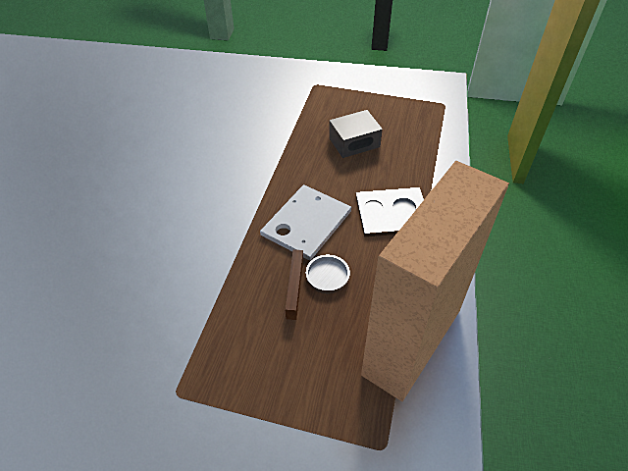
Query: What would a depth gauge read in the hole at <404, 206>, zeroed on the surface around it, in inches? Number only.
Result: 0.3
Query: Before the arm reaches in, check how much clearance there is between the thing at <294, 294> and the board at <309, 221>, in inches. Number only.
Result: 0.2
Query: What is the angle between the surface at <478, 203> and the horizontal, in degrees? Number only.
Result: 0
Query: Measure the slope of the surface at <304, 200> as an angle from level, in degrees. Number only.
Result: 0
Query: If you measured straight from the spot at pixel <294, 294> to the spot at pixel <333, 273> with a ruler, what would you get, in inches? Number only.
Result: 3.0
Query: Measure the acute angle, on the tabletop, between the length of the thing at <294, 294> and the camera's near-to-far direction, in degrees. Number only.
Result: 5
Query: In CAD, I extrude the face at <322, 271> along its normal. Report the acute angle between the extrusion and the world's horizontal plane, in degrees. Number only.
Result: 90
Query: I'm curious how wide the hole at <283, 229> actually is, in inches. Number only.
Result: 0.9
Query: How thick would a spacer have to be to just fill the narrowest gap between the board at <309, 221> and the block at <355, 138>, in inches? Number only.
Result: 3.8
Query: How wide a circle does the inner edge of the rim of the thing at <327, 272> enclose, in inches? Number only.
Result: 2.2
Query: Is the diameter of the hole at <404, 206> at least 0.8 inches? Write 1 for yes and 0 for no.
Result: 1
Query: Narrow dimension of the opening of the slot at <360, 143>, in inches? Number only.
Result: 0.8
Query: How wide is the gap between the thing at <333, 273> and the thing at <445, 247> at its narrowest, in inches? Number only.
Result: 3.4
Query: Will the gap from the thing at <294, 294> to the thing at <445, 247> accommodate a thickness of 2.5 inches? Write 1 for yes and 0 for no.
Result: 1
